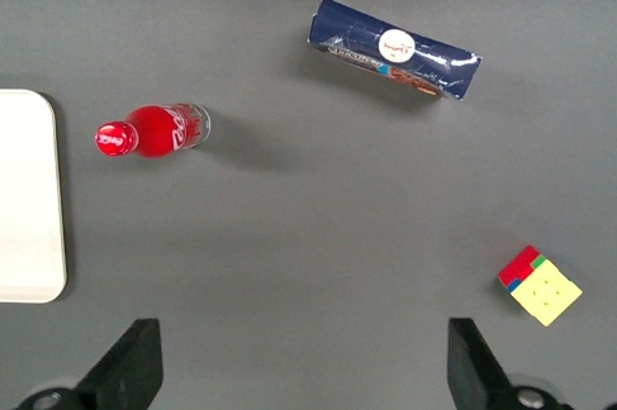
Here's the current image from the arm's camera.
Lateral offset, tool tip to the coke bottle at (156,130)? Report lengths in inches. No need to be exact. 6 in left, roughly.
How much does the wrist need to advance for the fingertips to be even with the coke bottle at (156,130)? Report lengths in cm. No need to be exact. Estimated 30 cm.
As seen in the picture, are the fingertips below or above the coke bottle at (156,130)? In the picture, the fingertips are below the coke bottle at (156,130).
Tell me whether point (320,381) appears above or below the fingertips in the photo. Point (320,381) appears below the fingertips in the photo.
